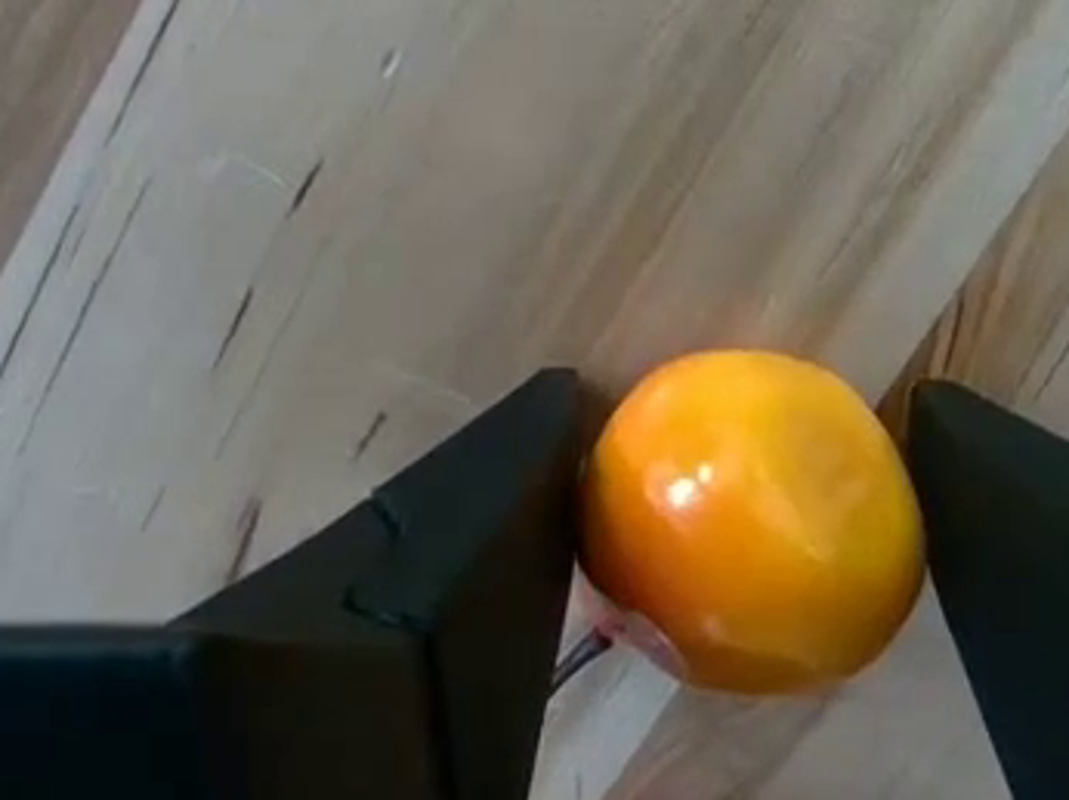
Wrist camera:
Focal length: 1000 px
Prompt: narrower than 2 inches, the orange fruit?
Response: Yes.

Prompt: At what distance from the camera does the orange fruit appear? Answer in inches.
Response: Approx. 3.0 inches.

